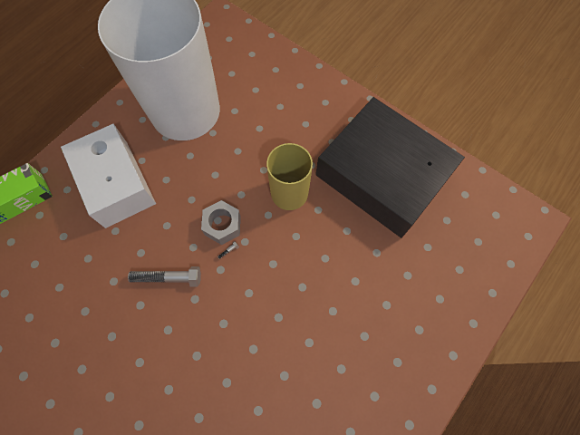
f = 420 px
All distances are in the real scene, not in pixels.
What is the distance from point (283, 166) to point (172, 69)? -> 14.8 centimeters.
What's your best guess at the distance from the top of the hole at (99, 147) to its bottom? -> 1.7 centimeters.
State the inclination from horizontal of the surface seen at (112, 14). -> 90°.
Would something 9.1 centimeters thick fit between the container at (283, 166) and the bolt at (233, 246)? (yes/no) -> No.
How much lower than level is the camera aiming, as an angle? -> 70°.
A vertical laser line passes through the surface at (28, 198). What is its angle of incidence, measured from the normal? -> 90°.
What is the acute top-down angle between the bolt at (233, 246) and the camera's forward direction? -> 52°.
